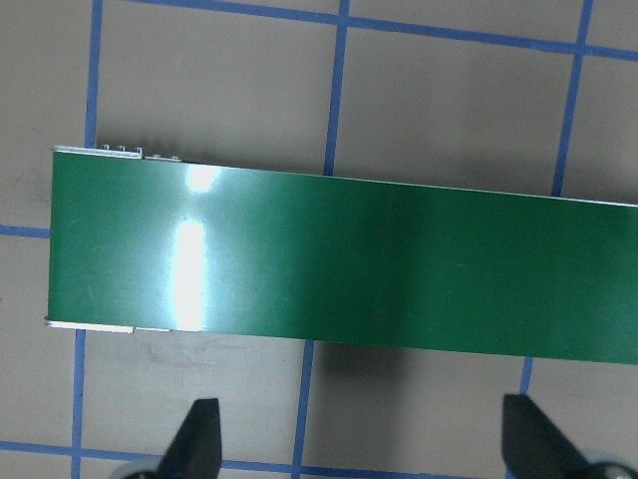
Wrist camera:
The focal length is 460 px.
(1) depth from camera for the spot at pixel (80, 49)
Answer in inches. Number only.
Solution: 17.9
(2) depth of the spot at pixel (496, 240)
Answer in inches. Number only.
Solution: 16.5
(3) Can you tell if the spot at pixel (411, 110) is more than 10 in away from the camera?
Solution: yes
(4) If you stretched a string from the spot at pixel (437, 312) straight to the spot at pixel (376, 73), how long would it be? Answer in inches. Number only.
Solution: 9.6
(5) distance camera the spot at pixel (156, 157)
Answer in inches. Number only.
Solution: 16.0
(6) What's the distance to the spot at pixel (451, 407) from the camera position? Answer in inches. Number only.
Solution: 20.0
(7) Estimate depth: the spot at pixel (376, 73). Answer in inches. Number only.
Solution: 18.4
